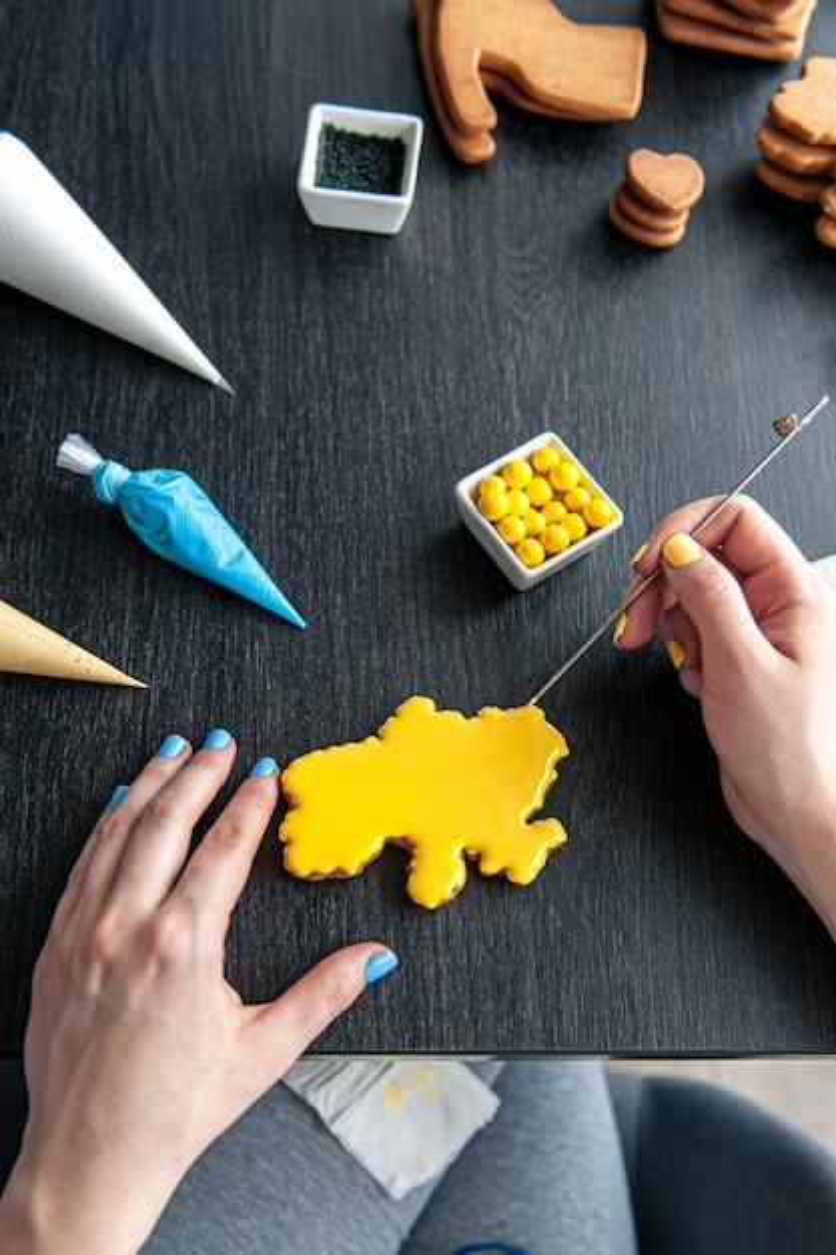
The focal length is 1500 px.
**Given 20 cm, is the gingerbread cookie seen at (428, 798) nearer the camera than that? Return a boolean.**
False

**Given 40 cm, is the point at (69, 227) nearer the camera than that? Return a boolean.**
False

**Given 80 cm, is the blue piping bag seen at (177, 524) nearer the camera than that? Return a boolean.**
True

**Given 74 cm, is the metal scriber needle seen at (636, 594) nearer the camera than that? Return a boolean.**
True

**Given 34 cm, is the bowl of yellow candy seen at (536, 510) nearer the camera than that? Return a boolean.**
False

